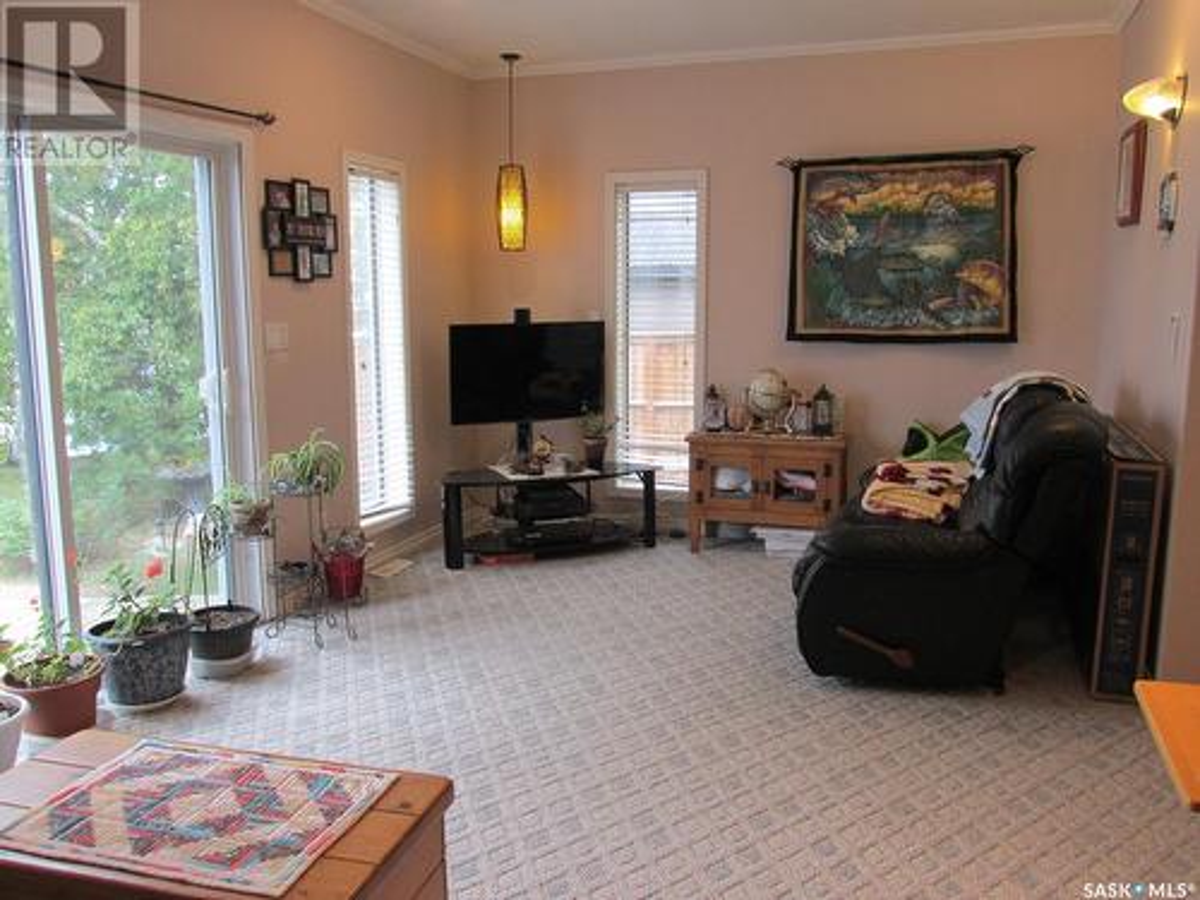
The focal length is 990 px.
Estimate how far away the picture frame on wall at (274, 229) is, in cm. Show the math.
Endpoints: (273, 209), (273, 249)
True size ~ 16.6 cm
Size in the image = 249 - 209 = 40 px
Depth = focal length * true size / size in the image = 990 * 16.6 / 40 = 410.9 cm
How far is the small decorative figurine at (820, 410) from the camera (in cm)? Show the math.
Endpoints: (822, 384), (822, 436)
True size ~ 27.8 cm
Size in the image = 436 - 384 = 52 px
Depth = focal length * true size / size in the image = 990 * 27.8 / 52 = 529.3 cm
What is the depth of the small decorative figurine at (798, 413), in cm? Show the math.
Endpoints: (796, 392), (796, 434)
True size ~ 22.7 cm
Size in the image = 434 - 392 = 42 px
Depth = focal length * true size / size in the image = 990 * 22.7 / 42 = 535.1 cm
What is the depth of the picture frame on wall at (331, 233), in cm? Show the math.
Endpoints: (330, 213), (331, 252)
True size ~ 18.0 cm
Size in the image = sqrt((331 - 330)**2 + (252 - 213)**2) = 39 px
Depth = focal length * true size / size in the image = 990 * 18.0 / 39 = 456.9 cm
